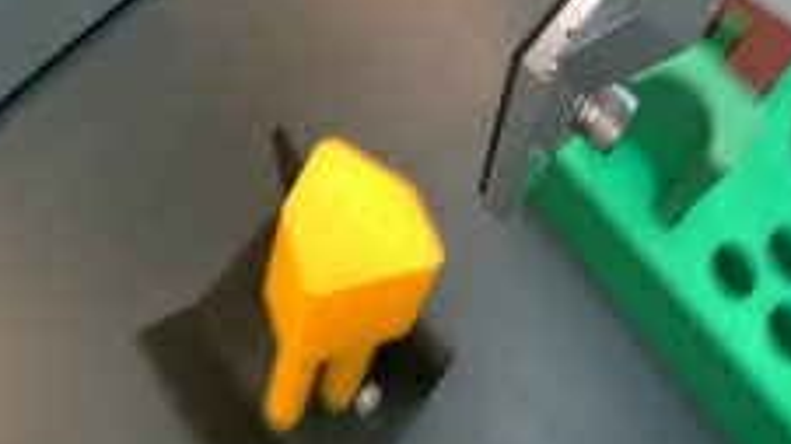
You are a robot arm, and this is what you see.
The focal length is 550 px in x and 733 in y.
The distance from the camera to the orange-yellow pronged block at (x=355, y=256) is 21.4 centimetres.
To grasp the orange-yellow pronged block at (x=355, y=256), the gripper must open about 6.4 centimetres.
